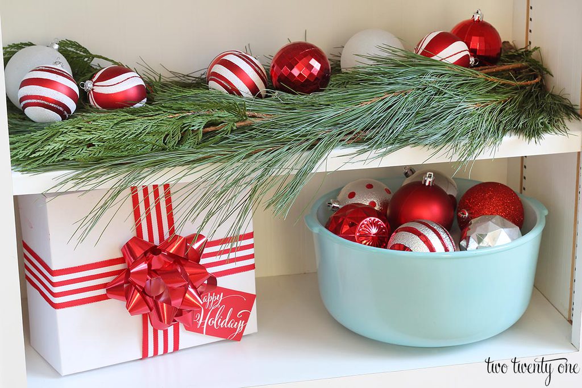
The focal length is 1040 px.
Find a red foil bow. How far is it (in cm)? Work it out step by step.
Pixel: (163, 280)
Edges: (107, 295), (205, 269)
Size in pixels = √((205 − 107)² + (295 − 269)²) = 101 px
Actual size ≈ 10.2 cm
Distance = focal length × actual size ÷ size in pixels = 1040 × 10.2 ÷ 101 = 105.0 cm
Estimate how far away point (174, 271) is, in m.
1.048
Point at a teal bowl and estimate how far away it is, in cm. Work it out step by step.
Pixel: (427, 283)
Edges: (319, 283), (532, 283)
Size in pixels = 532 − 319 = 213 px
Actual size ≈ 21.8 cm
Distance = focal length × actual size ÷ size in pixels = 1040 × 21.8 ÷ 213 = 106.4 cm
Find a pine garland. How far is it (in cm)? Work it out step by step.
Pixel: (290, 129)
Edges: (17, 166), (567, 100)
Size in pixels = √((567 − 17)² + (166 − 100)²) = 554 px
Actual size ≈ 53.1 cm
Distance = focal length × actual size ÷ size in pixels = 1040 × 53.1 ÷ 554 = 99.7 cm
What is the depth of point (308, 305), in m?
1.193
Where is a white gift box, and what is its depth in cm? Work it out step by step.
Pixel: (94, 265)
Edges: (27, 279), (254, 274)
Size in pixels = √((254 − 27)² + (279 − 274)²) = 227 px
Actual size ≈ 23.0 cm
Distance = focal length × actual size ÷ size in pixels = 1040 × 23.0 ÷ 227 = 105.4 cm
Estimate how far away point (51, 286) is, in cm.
103.1
